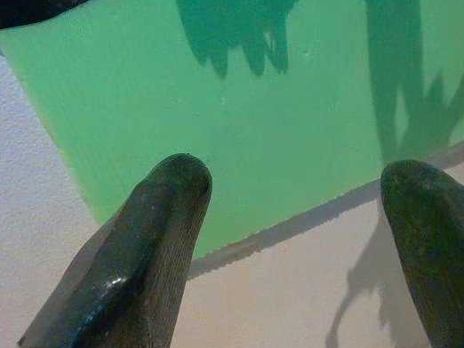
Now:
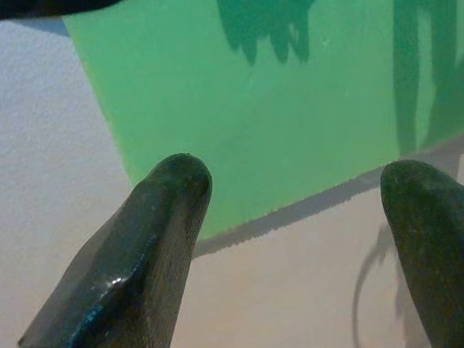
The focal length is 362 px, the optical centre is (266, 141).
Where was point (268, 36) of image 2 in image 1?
[240, 46]
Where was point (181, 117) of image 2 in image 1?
[145, 140]
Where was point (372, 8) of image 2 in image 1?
[357, 13]
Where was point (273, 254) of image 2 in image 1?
[257, 277]
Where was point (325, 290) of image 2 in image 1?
[315, 308]
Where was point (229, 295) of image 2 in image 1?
[211, 321]
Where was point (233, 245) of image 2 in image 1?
[212, 270]
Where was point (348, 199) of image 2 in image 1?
[337, 216]
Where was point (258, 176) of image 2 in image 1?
[236, 199]
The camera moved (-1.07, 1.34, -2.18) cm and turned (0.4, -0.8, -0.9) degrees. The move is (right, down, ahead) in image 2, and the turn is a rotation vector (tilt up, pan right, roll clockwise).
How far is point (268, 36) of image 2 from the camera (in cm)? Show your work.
Match in image 1: (240, 46)
Lens distortion: small
Corrected for the turn = (240, 46) rotated by (-0.4, 0.8, 0.9) degrees = (247, 48)
Shift in x = 247 - 268 = -21 px
Pixels from centre = 247 - 266 = -19 px
Depth = (focal length × move right - pixels from centre × move ahead) / shift = (362 × (-1.07) - (-19) × (-2.18)) / (-21) = (-387.34 - 41.42) / (-21) = -428.76 / (-21) = 20.4 cm
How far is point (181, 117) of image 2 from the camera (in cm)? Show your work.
Match in image 1: (145, 140)
Lens distortion: small
Corrected for the turn = (145, 140) rotated by (-0.4, 0.8, 0.9) degrees = (151, 141)
Shift in x = 151 - 181 = -30 px
Pixels from centre = 151 - 266 = -115 px
Depth = (focal length × move right - pixels from centre × move ahead) / shift = (362 × (-1.07) - (-115) × (-2.18)) / (-30) = (-387.34 - 250.7) / (-30) = -638.04 / (-30) = 21.3 cm
